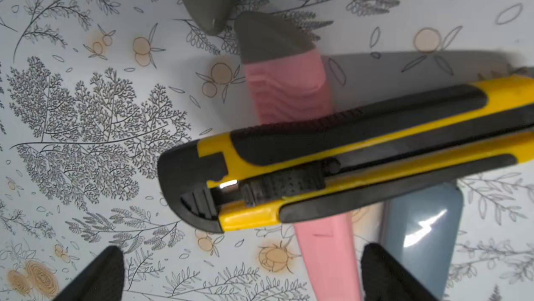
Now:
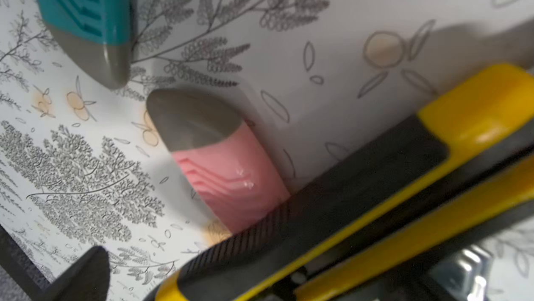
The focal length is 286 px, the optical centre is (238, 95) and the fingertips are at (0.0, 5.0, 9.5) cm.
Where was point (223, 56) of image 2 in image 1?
[308, 27]
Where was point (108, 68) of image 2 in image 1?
[214, 14]
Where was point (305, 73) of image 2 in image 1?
[369, 49]
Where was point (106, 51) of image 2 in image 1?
out of view
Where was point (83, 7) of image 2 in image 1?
out of view
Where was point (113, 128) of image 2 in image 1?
[172, 77]
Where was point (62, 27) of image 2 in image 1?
out of view
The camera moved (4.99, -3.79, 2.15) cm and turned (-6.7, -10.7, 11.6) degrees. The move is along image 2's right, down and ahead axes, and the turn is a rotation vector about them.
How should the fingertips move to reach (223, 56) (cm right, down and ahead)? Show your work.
Same point in image 1: (308, 27)
Lens distortion: small
With the camera's turn undone = (308, 27) rotated by (6.7, 10.7, -11.6) degrees = (351, -35)
Disparity in x = 351 - 223 = 128 px
Pixels from centre = 351 - 238 = 113 px
Depth = (focal length · move right - pixels from centre · move ahead) / disparity = (286 · 4.99 - 113 · 2.15) / 128 = (1427.14 - 242.95) / 128 = 1184.19 / 128 = 9.3 cm
Right of the camera = (x - centre x) · depth / focal length = (223 - 238) · 9.3 / 286 = -0.5 cm
Down from the camera = (y - centre y) · depth / focal length = (56 - 95) · 9.3 / 286 = -1.3 cm
Offset = (right, down, depth) - fingertips = (-0.5, -1.3, 9.3) - (0.0, 5.0, 9.5) = (-0.5, -6.3, -0.2) cm
Between the fingers? no
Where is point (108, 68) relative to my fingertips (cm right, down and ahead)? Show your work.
Same point in image 1: (214, 14)
Lens distortion: small
With the camera's turn undone = (214, 14) rotated by (6.7, 10.7, -11.6) degrees = (247, -22)
Disparity in x = 247 - 108 = 139 px
Pixels from centre = 247 - 238 = 9 px
Depth = (focal length · move right - pixels from centre · move ahead) / disparity = (286 · 4.99 - 9 · 2.15) / 139 = (1427.14 - 19.35) / 139 = 1407.79 / 139 = 10.1 cm
Right of the camera = (x - centre x) · depth / focal length = (108 - 238) · 10.1 / 286 = -4.6 cm
Down from the camera = (y - centre y) · depth / focal length = (68 - 95) · 10.1 / 286 = -1.0 cm
Offset = (right, down, depth) - fingertips = (-4.6, -1.0, 10.1) - (0.0, 5.0, 9.5) = (-4.6, -6.0, 0.6) cm
Between the fingers? no
